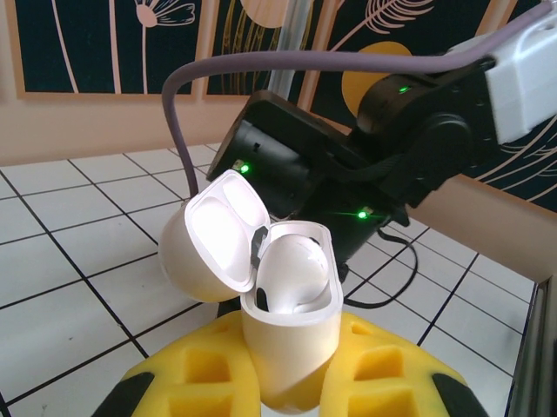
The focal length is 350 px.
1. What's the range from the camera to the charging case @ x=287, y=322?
Around 0.063 m.
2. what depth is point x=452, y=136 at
Around 0.186 m.
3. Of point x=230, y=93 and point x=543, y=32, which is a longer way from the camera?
Point x=230, y=93.
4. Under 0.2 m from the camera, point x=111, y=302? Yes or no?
No.
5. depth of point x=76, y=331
Around 0.315 m.
